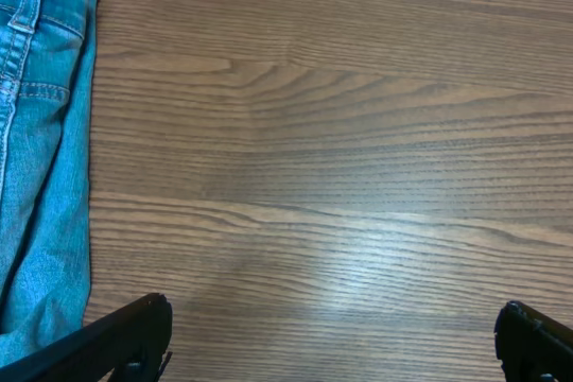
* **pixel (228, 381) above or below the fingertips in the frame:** below
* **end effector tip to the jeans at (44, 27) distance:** 28.9 cm
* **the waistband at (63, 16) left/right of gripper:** left
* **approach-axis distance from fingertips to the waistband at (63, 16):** 20.7 cm
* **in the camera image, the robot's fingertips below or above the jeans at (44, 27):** below
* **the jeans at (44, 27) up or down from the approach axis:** up
